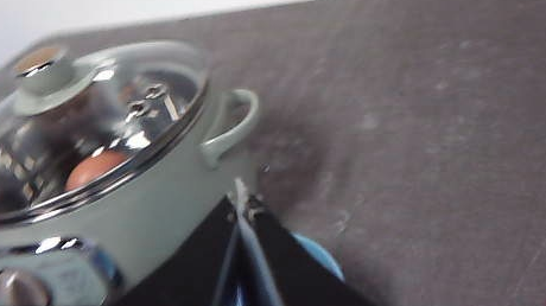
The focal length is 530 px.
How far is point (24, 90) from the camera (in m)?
0.409
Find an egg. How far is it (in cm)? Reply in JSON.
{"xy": [93, 164], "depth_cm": 46.8}
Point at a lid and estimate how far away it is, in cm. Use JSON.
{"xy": [84, 122], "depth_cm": 52.4}
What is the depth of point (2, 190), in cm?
46.5
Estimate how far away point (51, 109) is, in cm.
40.3
